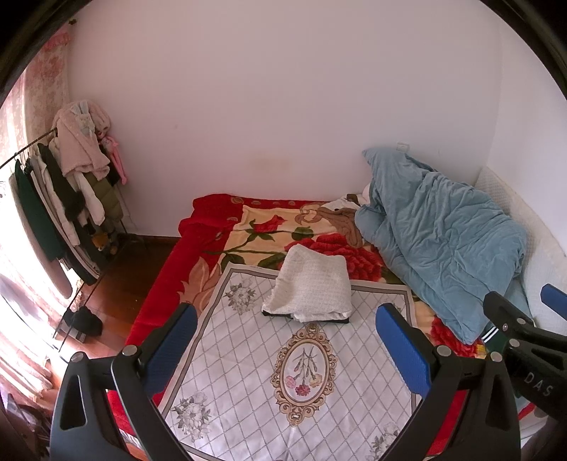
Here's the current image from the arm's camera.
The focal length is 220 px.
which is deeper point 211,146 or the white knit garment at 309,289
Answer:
point 211,146
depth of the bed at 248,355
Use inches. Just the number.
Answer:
28.1
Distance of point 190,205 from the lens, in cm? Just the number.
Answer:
153.2
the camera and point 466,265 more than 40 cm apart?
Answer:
Yes
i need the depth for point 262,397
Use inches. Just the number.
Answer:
23.2
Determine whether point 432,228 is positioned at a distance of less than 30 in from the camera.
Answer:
No
